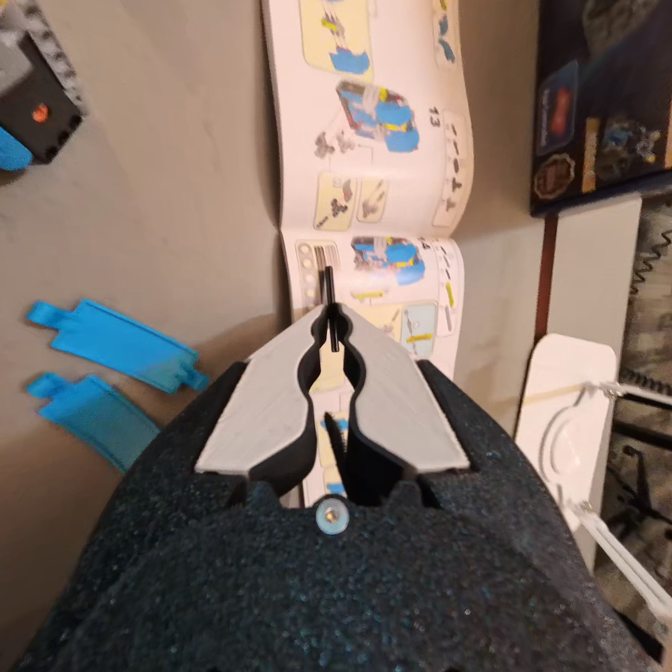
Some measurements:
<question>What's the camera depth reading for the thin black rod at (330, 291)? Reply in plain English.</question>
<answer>The picture puts the thin black rod at (330, 291) at a depth of 156 millimeters.</answer>
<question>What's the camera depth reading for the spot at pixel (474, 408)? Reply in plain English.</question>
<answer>The distance from the camera to the spot at pixel (474, 408) comes out to 78 millimeters.</answer>
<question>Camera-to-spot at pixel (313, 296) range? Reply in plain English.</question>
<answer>Looking through the camera, the spot at pixel (313, 296) is about 160 millimeters away.</answer>
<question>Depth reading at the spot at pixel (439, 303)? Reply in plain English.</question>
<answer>In this image, the depth of the spot at pixel (439, 303) is roughly 197 millimeters.</answer>
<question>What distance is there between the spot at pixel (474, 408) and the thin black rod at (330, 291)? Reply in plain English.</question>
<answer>Measured point to point, the spot at pixel (474, 408) and the thin black rod at (330, 291) are 99 millimeters apart.</answer>
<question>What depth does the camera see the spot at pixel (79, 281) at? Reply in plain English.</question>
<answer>Seen from the camera, the spot at pixel (79, 281) lies at a depth of 125 millimeters.</answer>
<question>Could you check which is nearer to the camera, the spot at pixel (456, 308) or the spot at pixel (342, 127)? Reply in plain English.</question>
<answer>In the depth comparison of the spot at pixel (456, 308) and the spot at pixel (342, 127), the closer one is the spot at pixel (342, 127).</answer>
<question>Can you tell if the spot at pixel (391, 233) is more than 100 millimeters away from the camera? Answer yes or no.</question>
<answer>Yes</answer>
